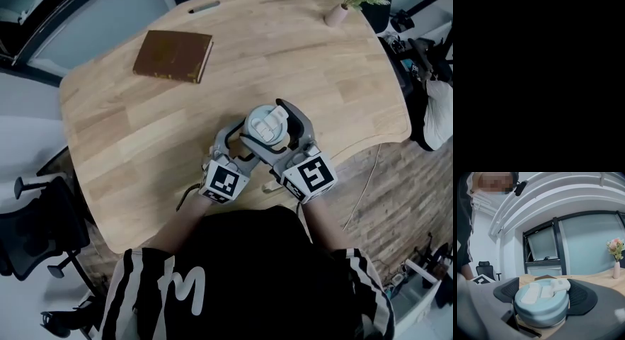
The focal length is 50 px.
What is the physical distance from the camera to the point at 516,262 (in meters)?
1.079

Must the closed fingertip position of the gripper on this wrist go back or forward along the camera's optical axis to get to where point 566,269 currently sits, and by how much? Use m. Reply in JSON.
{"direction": "forward", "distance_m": 0.655}

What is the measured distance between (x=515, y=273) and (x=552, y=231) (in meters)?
1.260

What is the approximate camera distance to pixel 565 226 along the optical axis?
0.864 metres

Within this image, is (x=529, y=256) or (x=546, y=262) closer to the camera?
(x=546, y=262)

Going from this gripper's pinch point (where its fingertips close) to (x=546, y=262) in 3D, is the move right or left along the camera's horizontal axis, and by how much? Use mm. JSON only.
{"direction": "right", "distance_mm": 107}

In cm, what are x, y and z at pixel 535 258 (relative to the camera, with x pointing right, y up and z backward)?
(-16.5, -8.5, -149.1)

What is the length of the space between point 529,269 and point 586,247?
1.376 meters

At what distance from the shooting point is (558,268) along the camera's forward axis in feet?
2.946

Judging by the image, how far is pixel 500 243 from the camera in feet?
4.286

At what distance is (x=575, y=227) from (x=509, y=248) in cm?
160.9

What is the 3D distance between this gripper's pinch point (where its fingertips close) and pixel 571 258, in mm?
913

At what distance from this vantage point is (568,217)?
776 mm

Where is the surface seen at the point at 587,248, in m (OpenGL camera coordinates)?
(0.823, 0.142, -0.671)

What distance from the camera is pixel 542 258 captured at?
137.2 centimetres

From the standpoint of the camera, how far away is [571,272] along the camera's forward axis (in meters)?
0.814

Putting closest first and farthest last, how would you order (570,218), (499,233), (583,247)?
(583,247)
(570,218)
(499,233)

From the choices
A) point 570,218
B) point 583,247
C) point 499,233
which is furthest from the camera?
point 499,233

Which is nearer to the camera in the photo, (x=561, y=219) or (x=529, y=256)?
(x=561, y=219)

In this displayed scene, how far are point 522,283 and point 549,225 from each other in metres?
1.131

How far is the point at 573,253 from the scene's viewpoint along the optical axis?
0.802m

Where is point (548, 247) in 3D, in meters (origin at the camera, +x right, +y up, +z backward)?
(0.200, 0.225, -1.204)

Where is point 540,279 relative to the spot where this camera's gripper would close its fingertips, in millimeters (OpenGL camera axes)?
(-5, -176, -353)

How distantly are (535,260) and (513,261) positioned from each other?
639mm

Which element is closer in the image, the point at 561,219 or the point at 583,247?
the point at 583,247

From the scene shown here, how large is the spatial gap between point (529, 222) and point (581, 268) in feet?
4.657

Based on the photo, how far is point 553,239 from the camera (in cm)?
110.3
